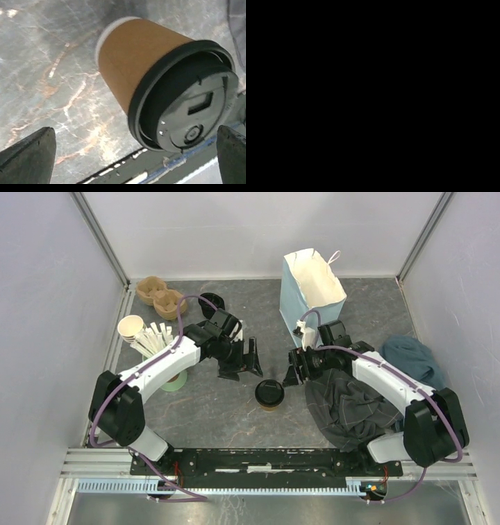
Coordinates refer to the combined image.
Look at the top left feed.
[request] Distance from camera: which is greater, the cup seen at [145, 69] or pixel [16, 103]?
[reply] Pixel [16, 103]
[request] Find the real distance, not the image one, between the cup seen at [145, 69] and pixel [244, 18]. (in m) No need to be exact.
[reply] 0.19 m
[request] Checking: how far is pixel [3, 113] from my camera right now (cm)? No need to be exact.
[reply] 25 cm
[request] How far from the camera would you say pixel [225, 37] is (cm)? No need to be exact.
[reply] 34 cm
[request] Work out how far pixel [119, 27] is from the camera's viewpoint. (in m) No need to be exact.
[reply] 0.24 m
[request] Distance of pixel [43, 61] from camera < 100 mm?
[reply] No
